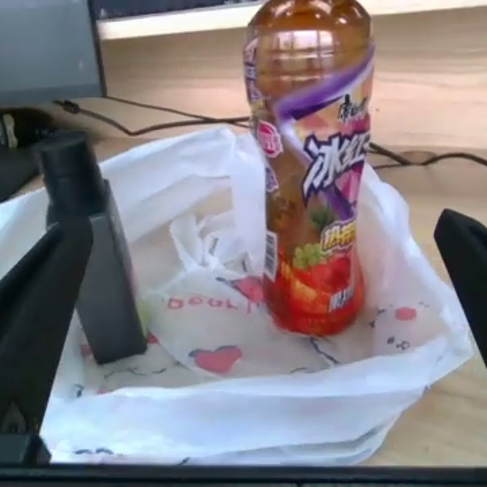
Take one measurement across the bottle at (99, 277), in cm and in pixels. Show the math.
Physical span ≈ 13.9 cm
Edge pixels: (57, 134), (123, 357)
Apparent span = √((123 - 57)² + (357 - 134)²) = 233 px
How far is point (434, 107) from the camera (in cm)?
52.4
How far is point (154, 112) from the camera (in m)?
0.669
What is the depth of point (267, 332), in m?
0.288
